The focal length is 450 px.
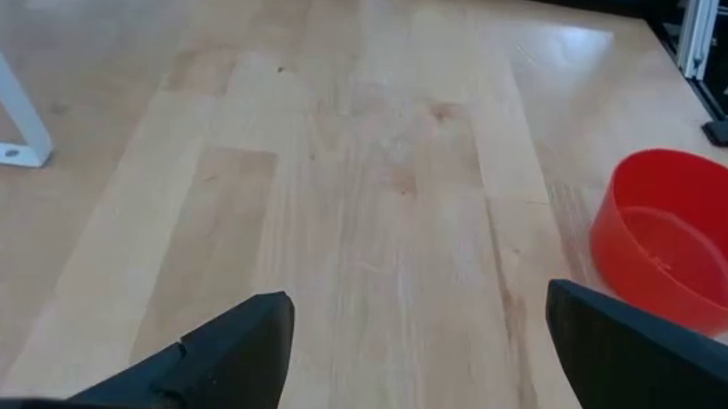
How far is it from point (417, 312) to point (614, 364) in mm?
163

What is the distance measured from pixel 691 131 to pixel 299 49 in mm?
344

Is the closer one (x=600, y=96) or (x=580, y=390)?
(x=580, y=390)

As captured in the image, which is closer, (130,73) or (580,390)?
(580,390)

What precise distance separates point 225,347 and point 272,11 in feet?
1.294

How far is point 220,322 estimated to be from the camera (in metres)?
0.084

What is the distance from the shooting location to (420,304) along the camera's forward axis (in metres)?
0.242

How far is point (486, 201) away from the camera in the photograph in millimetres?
297

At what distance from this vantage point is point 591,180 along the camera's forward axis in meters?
0.324

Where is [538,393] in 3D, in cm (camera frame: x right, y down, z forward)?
(8.7, 9.5, 21.8)

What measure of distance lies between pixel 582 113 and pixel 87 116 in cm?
37.4

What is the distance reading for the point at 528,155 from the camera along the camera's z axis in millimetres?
331

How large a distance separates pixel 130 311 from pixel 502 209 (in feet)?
0.738

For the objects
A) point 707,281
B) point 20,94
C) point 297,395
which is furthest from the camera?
point 707,281

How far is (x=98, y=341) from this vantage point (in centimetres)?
20.8

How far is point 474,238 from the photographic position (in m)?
0.276

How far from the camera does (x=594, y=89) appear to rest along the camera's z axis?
0.402 meters

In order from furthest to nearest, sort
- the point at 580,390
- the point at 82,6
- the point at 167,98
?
the point at 82,6, the point at 167,98, the point at 580,390

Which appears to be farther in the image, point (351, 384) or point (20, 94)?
point (20, 94)

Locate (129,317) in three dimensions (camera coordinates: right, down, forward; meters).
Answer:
(-0.114, 0.055, 0.218)

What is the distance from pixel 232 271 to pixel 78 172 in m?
0.117

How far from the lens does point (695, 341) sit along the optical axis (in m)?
0.069

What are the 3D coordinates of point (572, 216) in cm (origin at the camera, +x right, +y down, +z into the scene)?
(14.1, 0.8, 29.8)
